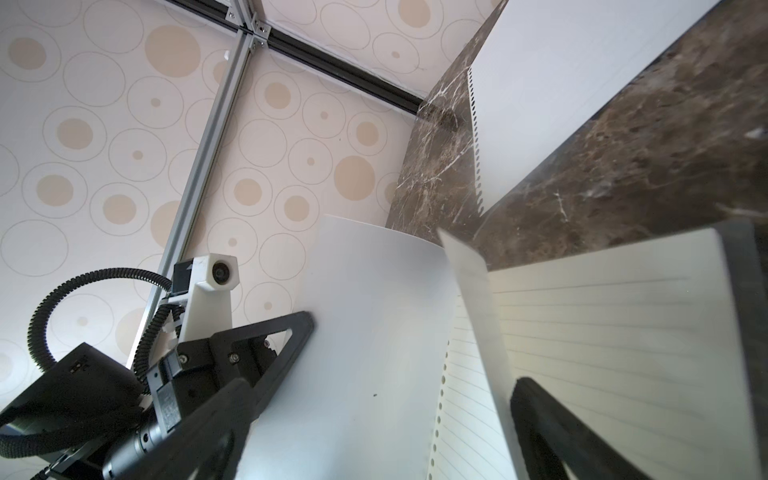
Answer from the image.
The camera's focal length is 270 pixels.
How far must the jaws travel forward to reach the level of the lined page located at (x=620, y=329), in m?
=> roughly 0.030 metres
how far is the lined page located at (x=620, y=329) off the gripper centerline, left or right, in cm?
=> right: 10.7 centimetres
